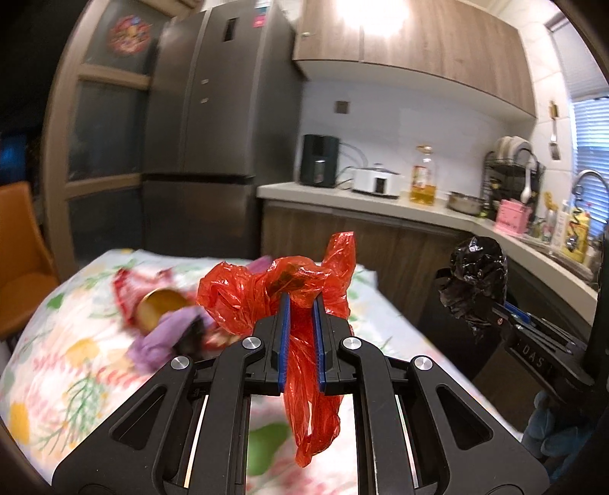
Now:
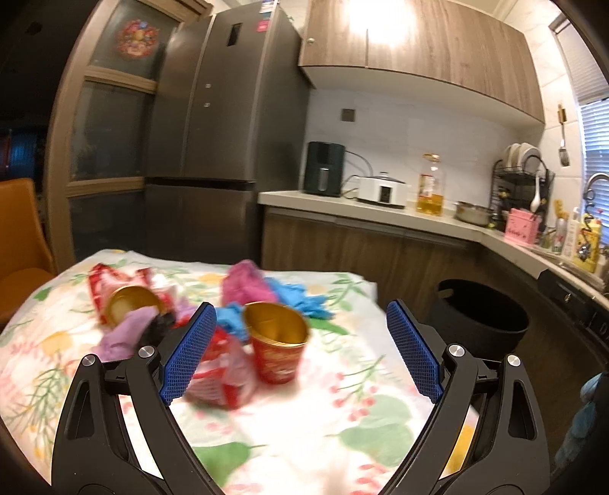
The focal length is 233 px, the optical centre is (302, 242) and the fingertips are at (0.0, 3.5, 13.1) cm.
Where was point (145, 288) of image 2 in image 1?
[171, 289]
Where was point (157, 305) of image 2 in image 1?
[195, 306]
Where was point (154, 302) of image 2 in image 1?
[184, 302]
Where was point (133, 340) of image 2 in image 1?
[173, 341]
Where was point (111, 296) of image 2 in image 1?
[142, 301]
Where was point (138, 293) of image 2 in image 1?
[165, 294]
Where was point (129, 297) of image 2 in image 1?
[152, 299]
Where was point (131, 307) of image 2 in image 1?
[156, 309]
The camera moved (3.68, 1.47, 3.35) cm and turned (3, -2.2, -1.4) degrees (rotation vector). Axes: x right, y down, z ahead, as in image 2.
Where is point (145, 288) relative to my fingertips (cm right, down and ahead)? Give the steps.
Same point in image 1: (171, 289)
Lens distortion: too large to triangulate
Depth by eye ≈ 23.7 cm
Right of the camera ≈ -19.5 cm
Down from the camera ≈ 5.6 cm
From the fingertips = (right, down, depth) - fingertips = (-19.5, 5.6, 23.7) - (0.0, 3.5, 13.1) = (-19.5, 2.1, 10.6) cm
Is that point where the fingertips would close? no
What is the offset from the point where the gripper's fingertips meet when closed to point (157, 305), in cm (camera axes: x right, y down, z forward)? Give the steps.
Same point in image 1: (195, 306)
Lens distortion: too large to triangulate
Depth by eye ≈ 24.3 cm
Right of the camera ≈ -18.1 cm
Down from the camera ≈ 7.9 cm
From the fingertips = (right, down, depth) - fingertips = (-18.1, 7.9, 24.3) - (0.0, 3.5, 13.1) = (-18.1, 4.4, 11.2) cm
Is that point where the fingertips would close? no
